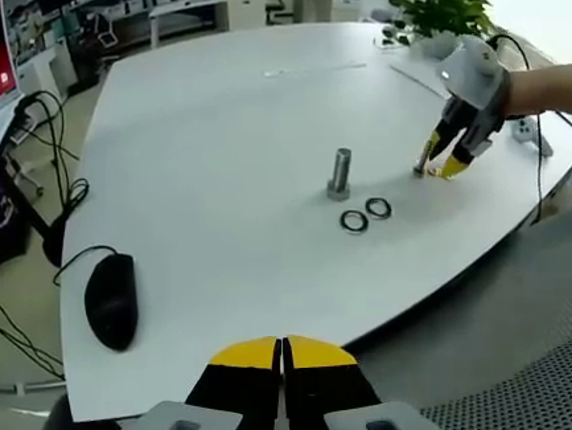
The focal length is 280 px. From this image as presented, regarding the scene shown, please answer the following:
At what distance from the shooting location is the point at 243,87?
0.583 meters

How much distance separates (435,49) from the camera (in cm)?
78.3

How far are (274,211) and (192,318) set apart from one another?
0.536 feet

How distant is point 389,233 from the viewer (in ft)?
1.073

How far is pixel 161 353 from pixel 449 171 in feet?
1.393

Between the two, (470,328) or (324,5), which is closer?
(470,328)

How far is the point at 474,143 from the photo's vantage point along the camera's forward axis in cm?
29.5

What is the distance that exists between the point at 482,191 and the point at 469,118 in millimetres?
140

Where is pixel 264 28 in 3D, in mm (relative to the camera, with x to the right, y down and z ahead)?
(-83, -794, 1002)

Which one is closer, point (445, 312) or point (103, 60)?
point (445, 312)

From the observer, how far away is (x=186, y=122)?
49.4 centimetres

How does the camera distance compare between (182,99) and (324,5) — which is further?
(324,5)

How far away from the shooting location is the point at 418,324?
0.259 meters

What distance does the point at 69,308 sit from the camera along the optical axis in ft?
0.828

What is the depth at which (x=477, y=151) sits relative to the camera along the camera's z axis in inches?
11.88

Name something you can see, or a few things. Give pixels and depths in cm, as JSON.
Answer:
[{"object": "potted plant", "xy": [444, 4], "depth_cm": 64.9}, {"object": "black mouse", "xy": [110, 297], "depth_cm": 23.5}, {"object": "white table", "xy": [221, 142], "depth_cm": 44.7}]

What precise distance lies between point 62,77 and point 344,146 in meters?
4.192

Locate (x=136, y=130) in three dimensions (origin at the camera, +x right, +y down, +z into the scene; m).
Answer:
(-0.299, -0.171, 0.488)
